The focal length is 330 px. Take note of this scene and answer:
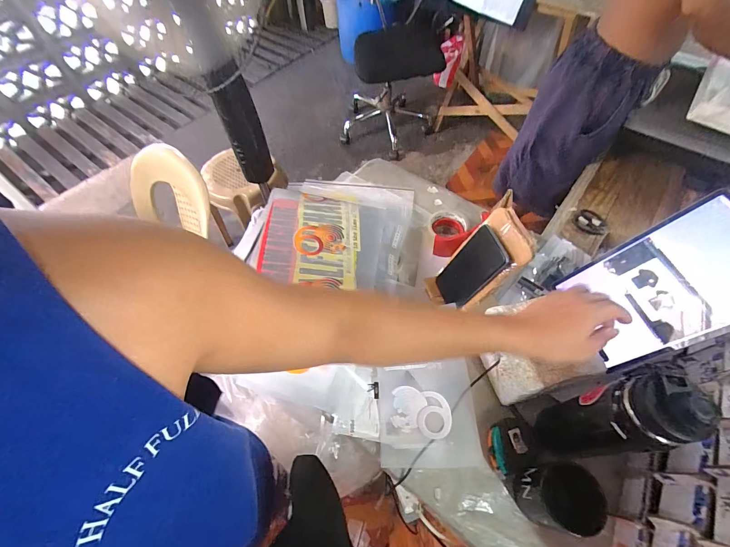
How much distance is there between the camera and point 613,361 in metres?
0.507

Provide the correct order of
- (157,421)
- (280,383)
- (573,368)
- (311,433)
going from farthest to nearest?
(311,433) → (280,383) → (573,368) → (157,421)

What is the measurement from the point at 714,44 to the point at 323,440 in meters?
1.189

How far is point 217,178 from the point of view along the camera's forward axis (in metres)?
1.390

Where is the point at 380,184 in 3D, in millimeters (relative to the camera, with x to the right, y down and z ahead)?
(42, -247, 903)

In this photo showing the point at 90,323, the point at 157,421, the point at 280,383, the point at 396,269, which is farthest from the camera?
the point at 396,269

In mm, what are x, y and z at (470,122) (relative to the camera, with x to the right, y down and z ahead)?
(768, -1102, 2372)

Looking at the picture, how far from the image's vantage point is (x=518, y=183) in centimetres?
111.6

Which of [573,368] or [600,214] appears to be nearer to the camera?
[573,368]

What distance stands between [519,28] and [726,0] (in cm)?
155.4

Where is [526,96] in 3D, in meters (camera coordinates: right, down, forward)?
(1.089, -1.196, 2.198)

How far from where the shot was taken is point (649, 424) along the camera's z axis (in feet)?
1.148

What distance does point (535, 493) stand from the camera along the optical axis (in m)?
0.484

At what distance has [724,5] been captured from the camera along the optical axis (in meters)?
0.585

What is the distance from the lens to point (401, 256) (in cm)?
72.6

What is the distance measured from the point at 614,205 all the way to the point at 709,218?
0.489 metres

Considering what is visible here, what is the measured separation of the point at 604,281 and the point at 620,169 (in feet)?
2.173

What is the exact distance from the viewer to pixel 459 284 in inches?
23.71

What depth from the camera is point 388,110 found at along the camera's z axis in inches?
93.25

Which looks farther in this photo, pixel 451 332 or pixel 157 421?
pixel 451 332

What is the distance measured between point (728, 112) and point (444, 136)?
190.4 cm

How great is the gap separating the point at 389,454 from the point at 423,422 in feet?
0.245

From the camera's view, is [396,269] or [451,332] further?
[396,269]
